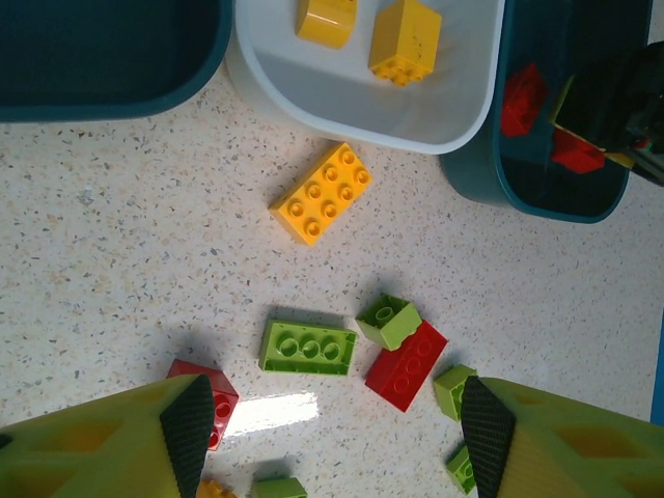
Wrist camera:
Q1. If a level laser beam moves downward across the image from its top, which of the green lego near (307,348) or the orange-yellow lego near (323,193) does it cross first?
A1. the orange-yellow lego

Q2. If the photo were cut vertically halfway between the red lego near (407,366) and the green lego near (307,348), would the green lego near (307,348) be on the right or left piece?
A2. left

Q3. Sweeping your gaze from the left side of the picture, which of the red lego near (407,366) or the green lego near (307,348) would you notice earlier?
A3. the green lego

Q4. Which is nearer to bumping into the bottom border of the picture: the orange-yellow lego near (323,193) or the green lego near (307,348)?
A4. the green lego

